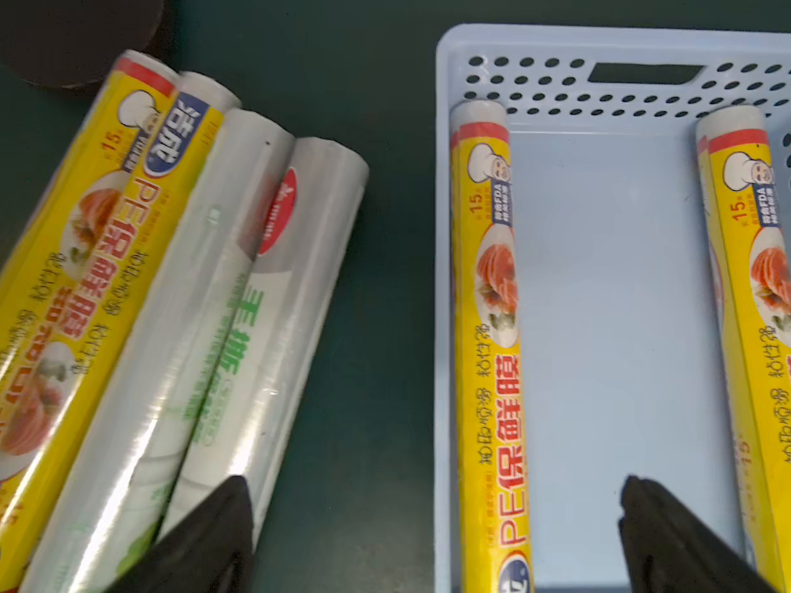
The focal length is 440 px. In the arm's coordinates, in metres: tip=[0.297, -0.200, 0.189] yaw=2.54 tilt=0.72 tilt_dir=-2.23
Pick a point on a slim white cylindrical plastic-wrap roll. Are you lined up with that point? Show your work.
Slim white cylindrical plastic-wrap roll: pixel (253, 398)
Going straight down, the gripper lands at: (427, 419)
Offset right in the image: about -0.091 m
Offset up in the image: about 0.015 m
Image right, in the arm's axes = (cos(yaw), sin(yaw)) = (cos(2.54), sin(2.54)) = (-0.824, 0.566)
Image up, in the arm's axes = (-sin(yaw), cos(yaw)) = (-0.566, -0.824)
Move = offset right * image right + offset up * image up = -0.091 * (-0.824, 0.566) + 0.015 * (-0.566, -0.824) = (0.066, -0.064) m
New position = tip + move = (0.297, -0.200) + (0.066, -0.064) = (0.363, -0.264) m
Distance to move = sqrt(0.066^2 + (-0.064)^2) = 0.092 m
Lined up (within 0.02 m)? 0.092 >= 0.02, so no
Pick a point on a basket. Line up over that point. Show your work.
Basket: pixel (605, 95)
Going straight down, the gripper lands at: (427, 419)
Offset right in the image: about 0.113 m
Offset up in the image: about 0.188 m
Image right, in the arm's axes = (cos(yaw), sin(yaw)) = (cos(2.54), sin(2.54)) = (-0.824, 0.566)
Image up, in the arm's axes = (-sin(yaw), cos(yaw)) = (-0.566, -0.824)
Move = offset right * image right + offset up * image up = 0.113 * (-0.824, 0.566) + 0.188 * (-0.566, -0.824) = (-0.200, -0.091) m
New position = tip + move = (0.297, -0.200) + (-0.200, -0.091) = (0.097, -0.291) m
Distance to move = sqrt((-0.200)^2 + (-0.091)^2) = 0.220 m
Lined up before moving (within 0.02 m)? 0.220 >= 0.02, so no
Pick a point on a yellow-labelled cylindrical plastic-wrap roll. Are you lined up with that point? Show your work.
Yellow-labelled cylindrical plastic-wrap roll: pixel (790, 554)
Going straight down, the gripper lands at: (427, 419)
Offset right in the image: about 0.189 m
Offset up in the image: about -0.061 m
Image right, in the arm's axes = (cos(yaw), sin(yaw)) = (cos(2.54), sin(2.54)) = (-0.824, 0.566)
Image up, in the arm's axes = (-sin(yaw), cos(yaw)) = (-0.566, -0.824)
Move = offset right * image right + offset up * image up = 0.189 * (-0.824, 0.566) + (-0.061) * (-0.566, -0.824) = (-0.121, 0.157) m
New position = tip + move = (0.297, -0.200) + (-0.121, 0.157) = (0.176, -0.043) m
Distance to move = sqrt((-0.121)^2 + 0.157^2) = 0.198 m
Lined up (within 0.02 m)? 0.198 >= 0.02, so no
